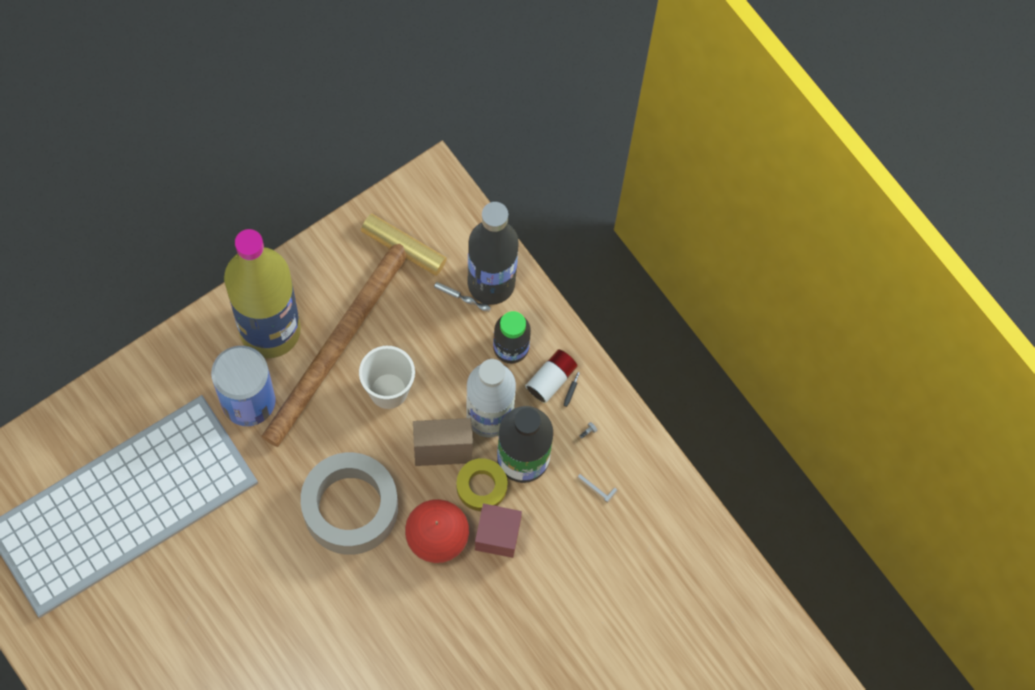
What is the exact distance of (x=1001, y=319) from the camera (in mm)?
2607

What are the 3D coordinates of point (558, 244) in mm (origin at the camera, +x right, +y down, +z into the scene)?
(68, -169, 3710)

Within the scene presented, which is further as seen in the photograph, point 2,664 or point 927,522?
point 2,664

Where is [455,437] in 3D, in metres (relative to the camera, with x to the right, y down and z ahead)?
(-0.073, 0.109, 2.603)

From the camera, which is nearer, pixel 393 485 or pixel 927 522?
pixel 393 485

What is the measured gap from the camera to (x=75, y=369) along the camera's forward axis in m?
3.62

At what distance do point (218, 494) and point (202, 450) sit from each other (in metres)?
0.06

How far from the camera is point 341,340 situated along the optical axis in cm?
270.5

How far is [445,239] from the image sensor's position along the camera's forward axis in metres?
2.78

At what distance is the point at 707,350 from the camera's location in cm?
365.9

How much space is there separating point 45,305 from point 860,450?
135.5 cm

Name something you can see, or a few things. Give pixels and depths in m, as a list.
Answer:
- keyboard [121,505]: 2.640 m

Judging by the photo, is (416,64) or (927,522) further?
(416,64)

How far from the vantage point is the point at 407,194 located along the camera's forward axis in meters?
2.79

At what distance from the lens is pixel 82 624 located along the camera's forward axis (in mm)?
2611

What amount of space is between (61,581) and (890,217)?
1083 mm

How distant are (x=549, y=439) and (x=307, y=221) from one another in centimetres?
124.0

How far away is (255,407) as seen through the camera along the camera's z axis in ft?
8.61
